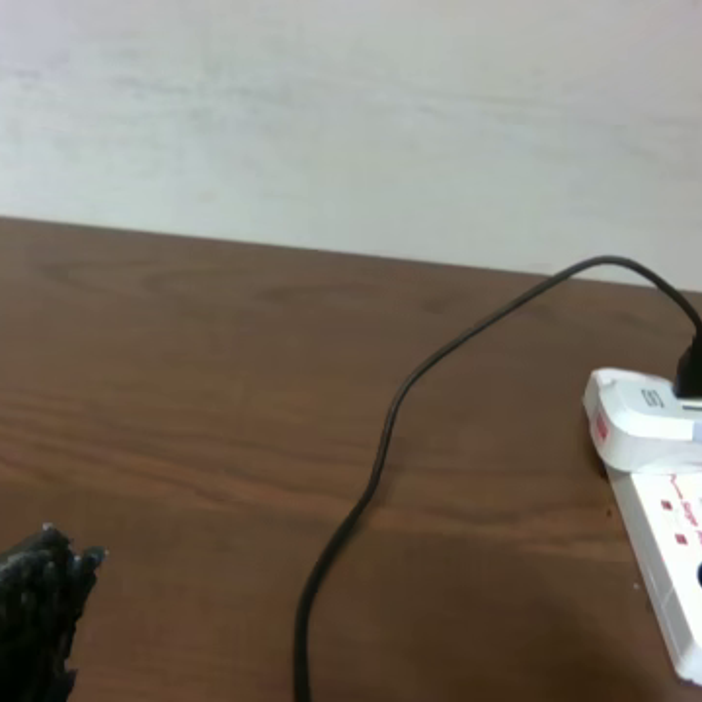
distance camera to the white adaptor = 0.322m
the white adaptor horizontal side vs hand = right
